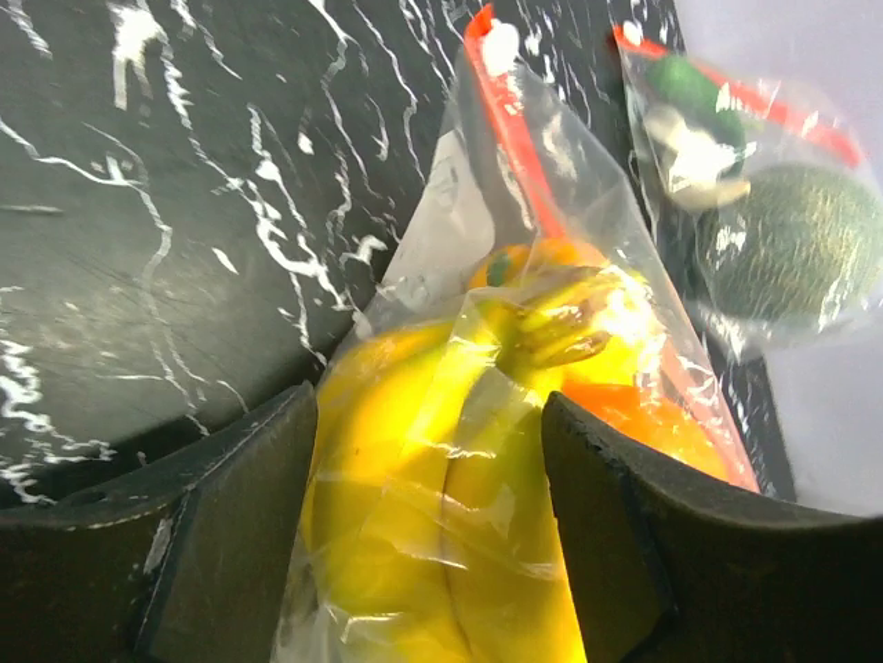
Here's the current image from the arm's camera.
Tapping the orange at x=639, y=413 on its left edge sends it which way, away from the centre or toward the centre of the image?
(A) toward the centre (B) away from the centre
B
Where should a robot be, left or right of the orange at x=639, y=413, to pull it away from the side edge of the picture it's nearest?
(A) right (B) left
B
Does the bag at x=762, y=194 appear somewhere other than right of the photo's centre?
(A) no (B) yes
A
